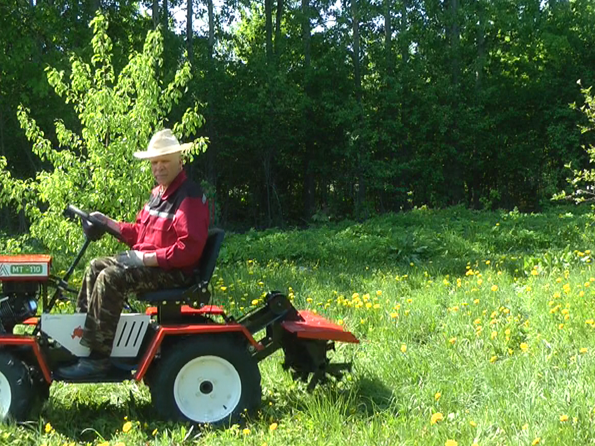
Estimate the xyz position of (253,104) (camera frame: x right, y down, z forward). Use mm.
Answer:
(-1237, -3309, 19964)

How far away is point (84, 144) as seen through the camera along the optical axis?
7.46 metres

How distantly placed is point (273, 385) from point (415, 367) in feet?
2.99

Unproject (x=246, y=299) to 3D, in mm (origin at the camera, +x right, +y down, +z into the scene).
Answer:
(-513, 763, 7145)

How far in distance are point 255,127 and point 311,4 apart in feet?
16.0

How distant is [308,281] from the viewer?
316 inches

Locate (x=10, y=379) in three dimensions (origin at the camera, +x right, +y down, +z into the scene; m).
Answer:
(-1.58, 0.86, 3.85)

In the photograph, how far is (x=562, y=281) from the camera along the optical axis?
268 inches

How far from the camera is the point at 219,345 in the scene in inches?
160

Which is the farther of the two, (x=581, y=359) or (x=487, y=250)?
(x=487, y=250)

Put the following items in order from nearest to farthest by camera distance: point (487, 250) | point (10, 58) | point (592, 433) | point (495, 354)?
point (592, 433) → point (495, 354) → point (487, 250) → point (10, 58)

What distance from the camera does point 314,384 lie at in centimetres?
439

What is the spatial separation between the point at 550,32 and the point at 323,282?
58.2ft

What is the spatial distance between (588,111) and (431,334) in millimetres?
2662

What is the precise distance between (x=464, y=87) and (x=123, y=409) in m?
19.6

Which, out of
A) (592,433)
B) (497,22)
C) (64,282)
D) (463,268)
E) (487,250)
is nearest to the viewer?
(592,433)

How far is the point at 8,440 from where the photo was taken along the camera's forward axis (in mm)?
3704

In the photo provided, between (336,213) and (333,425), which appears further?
(336,213)

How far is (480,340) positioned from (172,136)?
260 cm

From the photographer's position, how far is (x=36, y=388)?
395cm

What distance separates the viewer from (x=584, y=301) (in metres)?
5.75

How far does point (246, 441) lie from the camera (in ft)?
12.1
